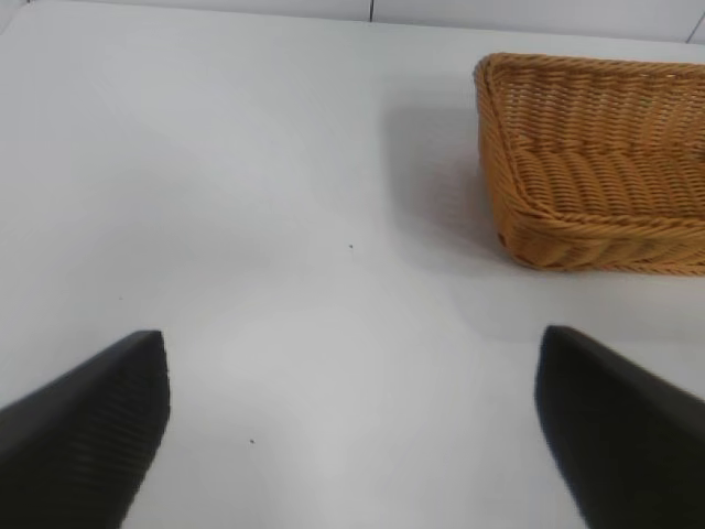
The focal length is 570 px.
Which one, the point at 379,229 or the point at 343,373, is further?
the point at 379,229

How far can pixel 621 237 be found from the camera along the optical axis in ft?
1.253

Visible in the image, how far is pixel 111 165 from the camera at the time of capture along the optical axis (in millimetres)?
488

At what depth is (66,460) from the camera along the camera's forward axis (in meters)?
0.084

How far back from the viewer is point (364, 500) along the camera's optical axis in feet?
1.129

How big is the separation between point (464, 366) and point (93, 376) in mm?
334

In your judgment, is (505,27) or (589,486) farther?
(505,27)

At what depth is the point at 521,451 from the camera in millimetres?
370

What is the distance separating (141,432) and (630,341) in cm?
40.0

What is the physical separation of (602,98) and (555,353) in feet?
1.523

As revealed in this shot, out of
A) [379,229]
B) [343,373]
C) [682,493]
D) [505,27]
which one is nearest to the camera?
[682,493]

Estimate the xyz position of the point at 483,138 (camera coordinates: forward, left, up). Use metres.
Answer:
(0.461, -0.101, 0.090)

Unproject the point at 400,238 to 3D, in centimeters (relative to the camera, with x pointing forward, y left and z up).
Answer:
(46.6, -3.4, 0.9)

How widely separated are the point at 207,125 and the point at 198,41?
0.140 meters

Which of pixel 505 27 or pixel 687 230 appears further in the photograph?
pixel 505 27

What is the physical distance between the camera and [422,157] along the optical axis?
0.531m

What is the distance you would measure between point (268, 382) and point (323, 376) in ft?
0.122

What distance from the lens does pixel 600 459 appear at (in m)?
0.099

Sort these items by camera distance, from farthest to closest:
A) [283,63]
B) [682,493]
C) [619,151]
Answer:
[283,63] → [619,151] → [682,493]

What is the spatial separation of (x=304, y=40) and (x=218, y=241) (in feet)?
0.990

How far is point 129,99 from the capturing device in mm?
546

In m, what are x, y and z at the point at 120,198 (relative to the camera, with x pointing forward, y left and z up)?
(0.466, 0.193, 0.041)

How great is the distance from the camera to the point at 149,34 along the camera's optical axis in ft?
2.022
